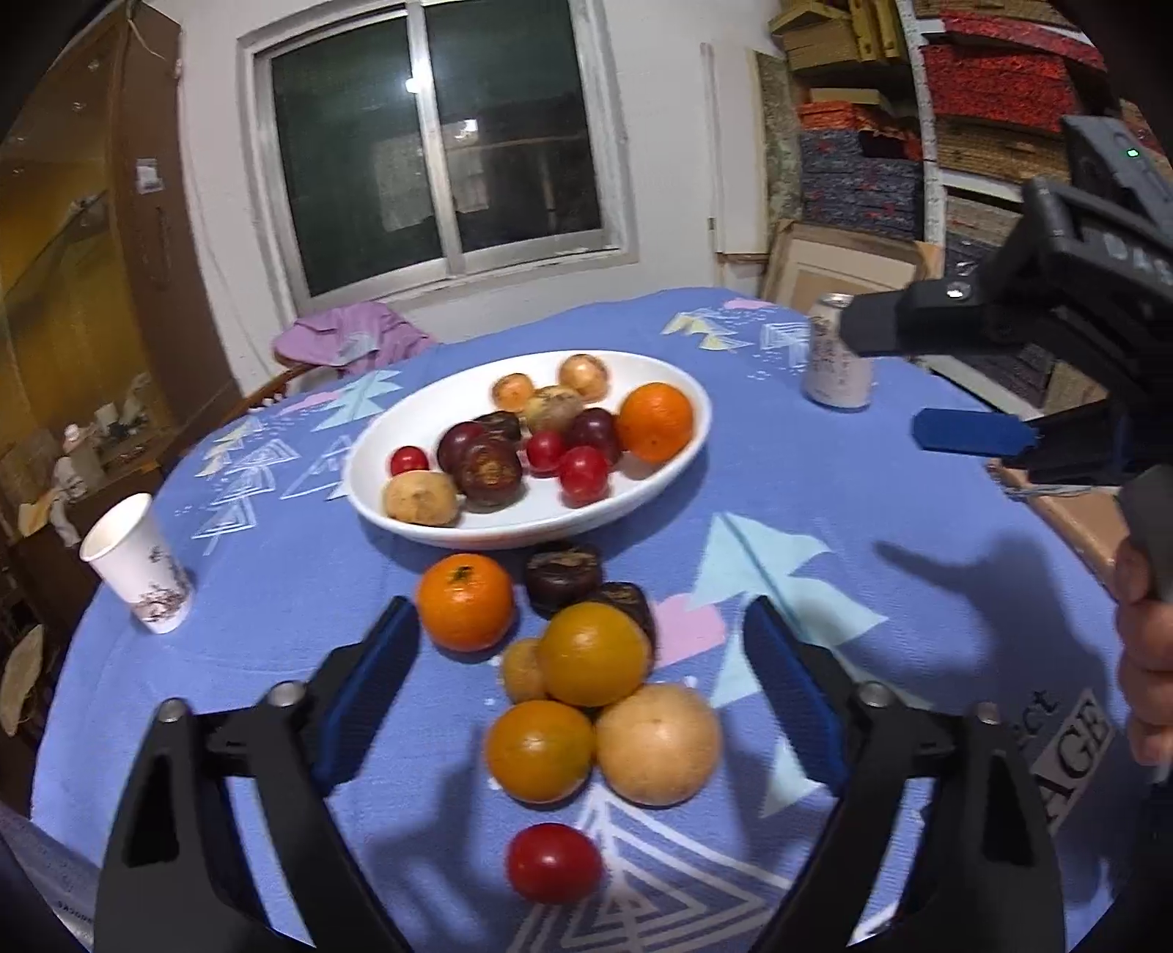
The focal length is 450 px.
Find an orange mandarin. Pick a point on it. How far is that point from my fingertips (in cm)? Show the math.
Where the fingertips would meet: pixel (578, 600), depth ~ 13.1 cm
Orange mandarin: pixel (465, 602), depth ~ 17.8 cm
Forward = object depth - fingertip depth = 17.8 - 13.1 = 4.7 cm
Right of the fingertips ~ -4.7 cm
Down from the fingertips ~ 1.5 cm
Distance = sqrt(forward**2 + right**2 + down**2) = sqrt(4.7**2 + (-4.7)**2 + 1.5**2) = 6.8 cm
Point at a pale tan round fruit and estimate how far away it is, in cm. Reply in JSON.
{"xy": [658, 742], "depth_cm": 12.5}
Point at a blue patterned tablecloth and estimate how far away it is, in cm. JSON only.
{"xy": [844, 499], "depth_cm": 24.7}
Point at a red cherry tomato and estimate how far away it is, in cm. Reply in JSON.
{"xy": [552, 863], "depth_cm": 9.7}
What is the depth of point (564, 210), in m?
1.324
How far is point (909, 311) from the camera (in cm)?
8.2
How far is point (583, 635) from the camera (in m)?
0.139
